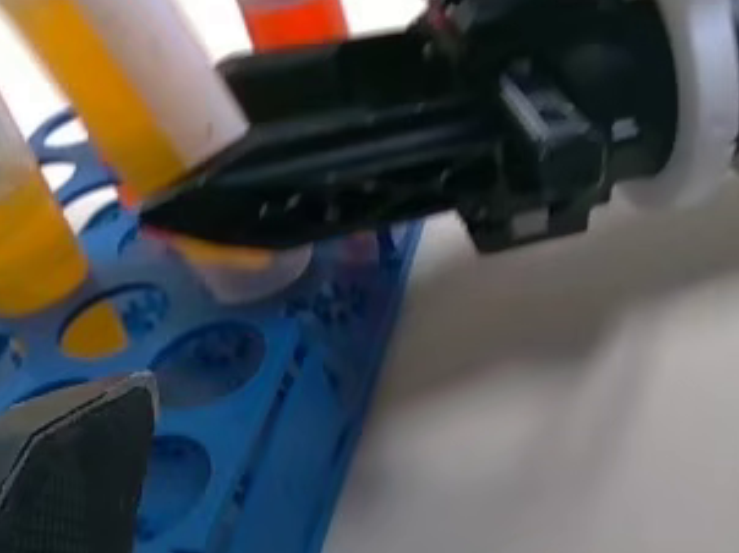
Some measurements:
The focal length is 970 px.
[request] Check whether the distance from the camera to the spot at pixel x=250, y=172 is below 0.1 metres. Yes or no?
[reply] no
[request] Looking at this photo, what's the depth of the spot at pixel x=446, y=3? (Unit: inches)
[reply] about 8.7 inches
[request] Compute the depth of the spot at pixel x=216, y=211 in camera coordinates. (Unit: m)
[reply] about 0.205 metres
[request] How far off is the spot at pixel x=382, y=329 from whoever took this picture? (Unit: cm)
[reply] about 26.8 centimetres
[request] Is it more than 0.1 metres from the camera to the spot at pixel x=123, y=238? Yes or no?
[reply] yes
